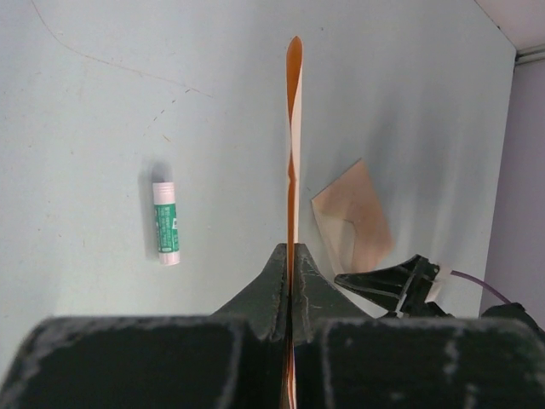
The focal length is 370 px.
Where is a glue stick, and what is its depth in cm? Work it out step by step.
Pixel: (164, 198)
Endpoints: (162, 182), (169, 265)
Size in the image = √((169 − 162)² + (265 − 182)²) = 83 px
Real size ≈ 8.1 cm
Depth = focal length × real size / size in the image = 370 × 8.1 / 83 = 36.1 cm
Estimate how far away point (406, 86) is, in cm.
60.5
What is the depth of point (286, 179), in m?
0.463
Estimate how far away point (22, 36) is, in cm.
29.0
